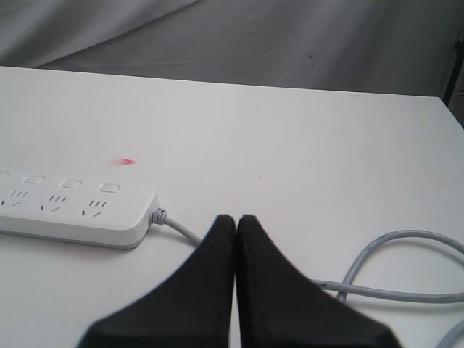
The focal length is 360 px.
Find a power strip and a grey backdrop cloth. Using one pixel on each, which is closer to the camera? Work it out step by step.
Power strip: at (68, 208), depth ≈ 34.6 cm
Grey backdrop cloth: at (386, 46), depth ≈ 113.6 cm
Depths: 34.6 < 113.6
Answer: power strip
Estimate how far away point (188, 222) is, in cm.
37.7
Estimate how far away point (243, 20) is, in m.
1.13
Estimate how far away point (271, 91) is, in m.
0.67
